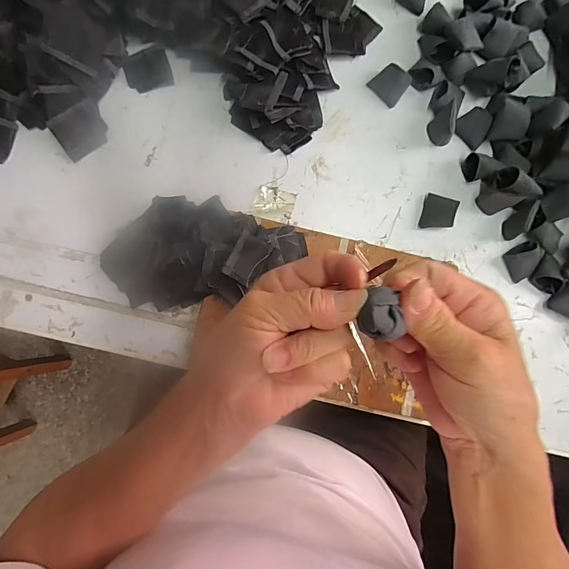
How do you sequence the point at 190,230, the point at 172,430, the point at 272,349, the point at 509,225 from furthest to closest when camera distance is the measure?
the point at 509,225 > the point at 190,230 > the point at 172,430 > the point at 272,349

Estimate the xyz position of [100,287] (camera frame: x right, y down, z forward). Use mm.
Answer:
(-207, 4, 405)

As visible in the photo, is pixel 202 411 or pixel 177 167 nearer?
pixel 202 411

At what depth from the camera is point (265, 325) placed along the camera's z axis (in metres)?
0.178

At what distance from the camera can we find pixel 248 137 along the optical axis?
44.3 centimetres

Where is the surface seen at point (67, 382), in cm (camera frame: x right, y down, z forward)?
(-68.0, 30.7, 111.2)

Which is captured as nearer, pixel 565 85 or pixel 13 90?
pixel 13 90

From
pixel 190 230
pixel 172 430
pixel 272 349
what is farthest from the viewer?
pixel 190 230

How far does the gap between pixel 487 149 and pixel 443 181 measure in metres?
0.072

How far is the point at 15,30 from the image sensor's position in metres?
0.370

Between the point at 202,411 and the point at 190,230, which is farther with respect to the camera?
the point at 190,230

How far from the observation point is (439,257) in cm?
45.3

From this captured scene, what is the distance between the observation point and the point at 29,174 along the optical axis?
1.353 ft

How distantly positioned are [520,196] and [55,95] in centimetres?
52.4

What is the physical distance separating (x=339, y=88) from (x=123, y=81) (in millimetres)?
258

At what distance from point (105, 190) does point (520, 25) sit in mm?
529

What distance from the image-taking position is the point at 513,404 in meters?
0.184

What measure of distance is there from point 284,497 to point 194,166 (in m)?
0.355

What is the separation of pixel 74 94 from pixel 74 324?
9.96 inches

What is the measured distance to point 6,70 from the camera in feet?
1.278

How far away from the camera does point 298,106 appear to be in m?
0.433

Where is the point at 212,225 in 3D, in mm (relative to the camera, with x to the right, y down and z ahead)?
(-79, -62, 395)

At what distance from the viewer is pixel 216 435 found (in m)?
0.198
